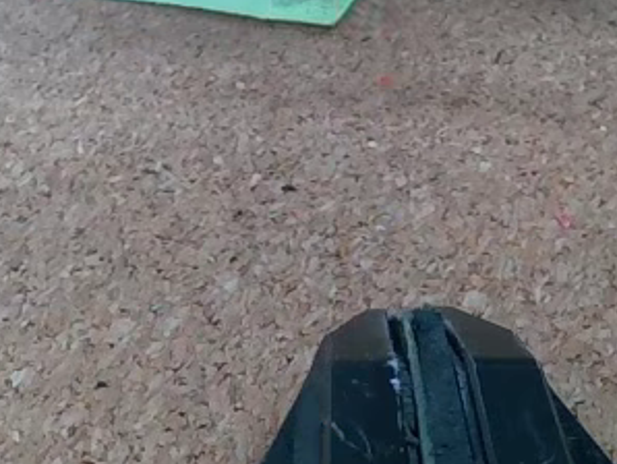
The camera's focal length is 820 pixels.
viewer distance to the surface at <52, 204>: 139 mm
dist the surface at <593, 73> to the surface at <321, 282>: 64 mm
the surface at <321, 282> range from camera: 120 mm
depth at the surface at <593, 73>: 143 mm
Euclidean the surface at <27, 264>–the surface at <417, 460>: 85 mm
